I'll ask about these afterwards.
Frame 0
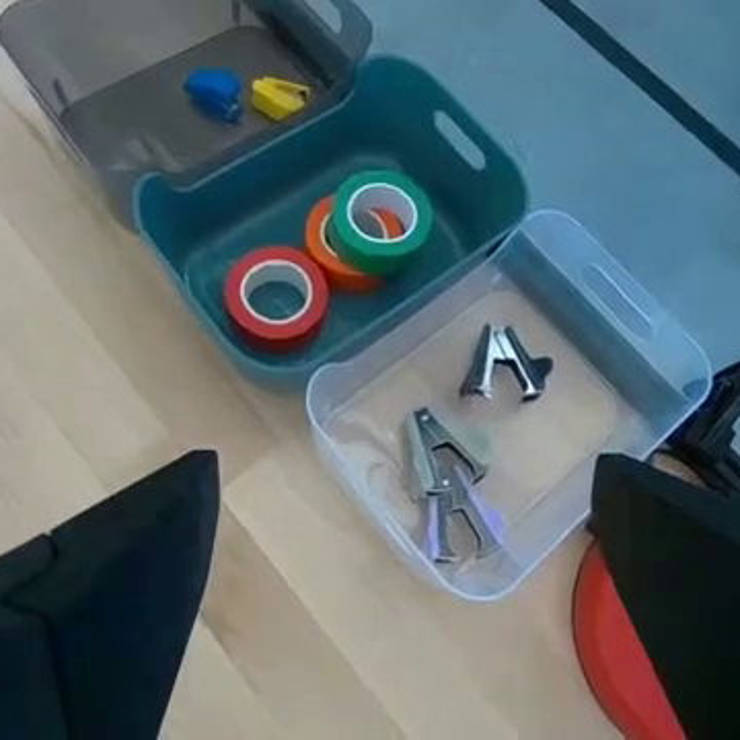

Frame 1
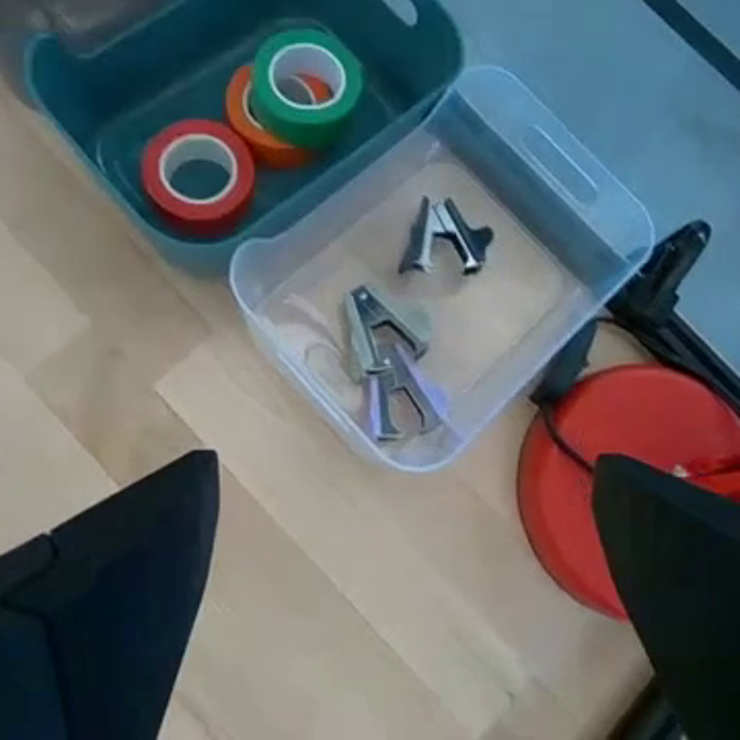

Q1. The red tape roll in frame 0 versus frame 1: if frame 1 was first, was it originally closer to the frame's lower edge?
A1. no

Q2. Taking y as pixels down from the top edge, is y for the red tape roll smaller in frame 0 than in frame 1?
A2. no

